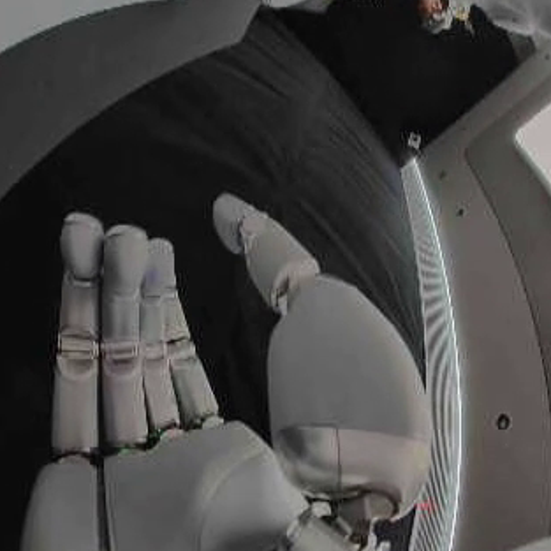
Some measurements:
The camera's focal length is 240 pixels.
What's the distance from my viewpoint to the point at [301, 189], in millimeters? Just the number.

1153

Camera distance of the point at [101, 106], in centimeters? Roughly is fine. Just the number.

27

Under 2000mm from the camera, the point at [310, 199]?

yes

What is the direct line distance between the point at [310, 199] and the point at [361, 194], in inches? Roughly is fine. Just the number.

28

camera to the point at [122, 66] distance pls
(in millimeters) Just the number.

254

